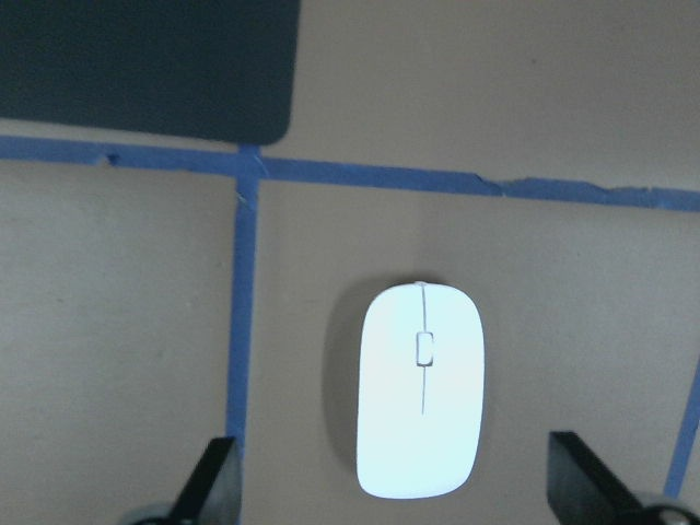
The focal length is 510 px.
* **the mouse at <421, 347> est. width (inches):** 2.2
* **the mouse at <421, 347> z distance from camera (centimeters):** 22.6
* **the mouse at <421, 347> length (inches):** 4.1
